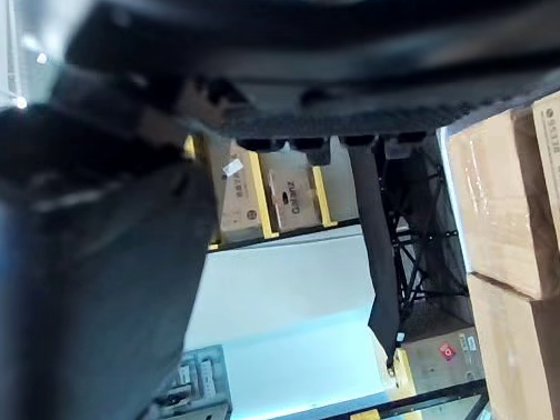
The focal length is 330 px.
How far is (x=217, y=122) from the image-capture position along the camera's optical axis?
6.3 cm

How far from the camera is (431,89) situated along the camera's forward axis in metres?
0.06

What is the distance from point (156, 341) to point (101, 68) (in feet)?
0.15

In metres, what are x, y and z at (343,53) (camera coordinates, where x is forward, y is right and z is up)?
(0.048, 0.009, 0.023)

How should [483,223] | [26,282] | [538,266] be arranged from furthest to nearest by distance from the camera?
1. [483,223]
2. [538,266]
3. [26,282]

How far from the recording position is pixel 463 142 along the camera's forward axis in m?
0.45

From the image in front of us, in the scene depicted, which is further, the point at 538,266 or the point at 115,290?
the point at 538,266

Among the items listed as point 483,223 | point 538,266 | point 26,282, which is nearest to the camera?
point 26,282

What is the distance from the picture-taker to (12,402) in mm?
46

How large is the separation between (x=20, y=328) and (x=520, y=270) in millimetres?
473

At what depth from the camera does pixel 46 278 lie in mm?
45

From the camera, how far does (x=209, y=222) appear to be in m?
0.07

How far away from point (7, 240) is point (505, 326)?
54.1 cm

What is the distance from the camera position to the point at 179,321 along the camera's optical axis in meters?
0.07

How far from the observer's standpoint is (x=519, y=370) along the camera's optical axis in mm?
420

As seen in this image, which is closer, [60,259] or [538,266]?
[60,259]

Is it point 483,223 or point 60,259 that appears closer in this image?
point 60,259

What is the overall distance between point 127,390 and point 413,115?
7.3 cm

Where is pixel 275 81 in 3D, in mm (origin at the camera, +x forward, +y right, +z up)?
(53, -1, 20)

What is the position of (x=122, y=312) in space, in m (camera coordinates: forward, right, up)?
(0.054, -0.025, -0.016)

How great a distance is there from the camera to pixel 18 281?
0.141ft

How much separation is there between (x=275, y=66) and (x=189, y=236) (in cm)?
3.3

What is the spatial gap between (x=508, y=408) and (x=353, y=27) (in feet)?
2.04
